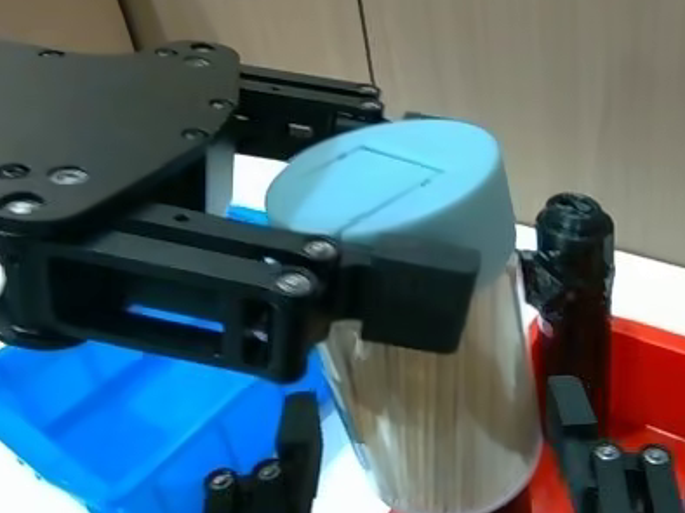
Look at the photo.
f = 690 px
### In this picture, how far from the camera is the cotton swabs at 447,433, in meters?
0.150 meters.

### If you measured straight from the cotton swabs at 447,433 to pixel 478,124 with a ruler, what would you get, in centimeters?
That's roughly 47.7 centimeters.

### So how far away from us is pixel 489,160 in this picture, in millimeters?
It's 134 millimeters away.

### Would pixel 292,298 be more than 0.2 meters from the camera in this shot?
no

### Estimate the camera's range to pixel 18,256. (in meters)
The depth is 0.112 meters.

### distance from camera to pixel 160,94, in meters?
Roughly 0.148 meters from the viewpoint.

